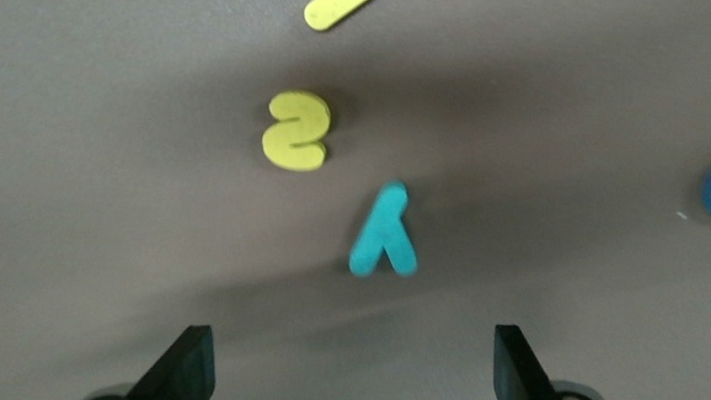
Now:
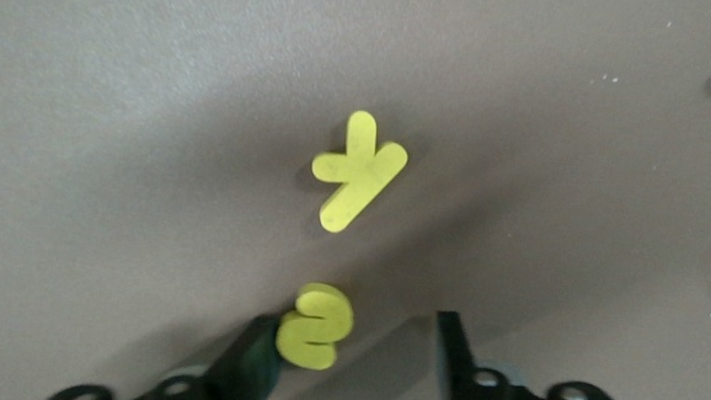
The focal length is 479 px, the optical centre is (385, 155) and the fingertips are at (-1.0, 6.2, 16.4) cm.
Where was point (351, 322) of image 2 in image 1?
[328, 117]
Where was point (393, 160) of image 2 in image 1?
out of view
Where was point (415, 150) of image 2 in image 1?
out of view
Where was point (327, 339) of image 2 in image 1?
[309, 137]
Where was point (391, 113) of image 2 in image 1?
out of view
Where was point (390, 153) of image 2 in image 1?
out of view
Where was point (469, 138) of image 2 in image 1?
out of view
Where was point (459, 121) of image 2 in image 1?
out of view
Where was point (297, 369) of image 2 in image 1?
[283, 172]
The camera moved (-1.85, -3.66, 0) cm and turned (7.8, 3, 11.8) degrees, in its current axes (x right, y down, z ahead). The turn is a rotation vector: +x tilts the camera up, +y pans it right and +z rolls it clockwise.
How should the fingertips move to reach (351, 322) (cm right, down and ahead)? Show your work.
Same point in image 1: (328, 117)
Lens distortion: small
Without the rotation = (328, 117) rotated by (-7.8, -3, -11.8) degrees = (303, 197)
Parallax in y = 197 - 322 = -125 px
Pixels from centre = 197 - 155 = 42 px
Depth = (focal length * move down - pixels from centre * move ahead) / parallax = (479 * (-3.66) - 42 * 0) / (-125) = (-1753.14 - 0) / (-125) = -1753.14 / (-125) = 14.0 cm
Right of the camera = (x - centre x) * depth / focal length = (351 - 385) * 14.0 / 479 = -1.0 cm
Down from the camera = (y - centre y) * depth / focal length = (322 - 155) * 14.0 / 479 = 4.9 cm
Offset = (right, down, depth) - fingertips = (-1.0, 4.9, 14.0) - (-1.0, 6.2, 16.4) = (0.0, -1.3, -2.4) cm
Between the fingers? maybe
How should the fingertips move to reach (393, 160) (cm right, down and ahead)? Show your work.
Same point in image 1: out of view, so can't triangulate
Depth ~ 14.7 cm
Right of the camera = (x - centre x) * depth / focal length = (393 - 385) * 14.7 / 479 = 0.2 cm
Down from the camera = (y - centre y) * depth / focal length = (160 - 155) * 14.7 / 479 = 0.2 cm
Offset = (right, down, depth) - fingertips = (0.2, 0.2, 14.7) - (-1.0, 6.2, 16.4) = (1.2, -6.0, -1.7) cm
Between the fingers? no
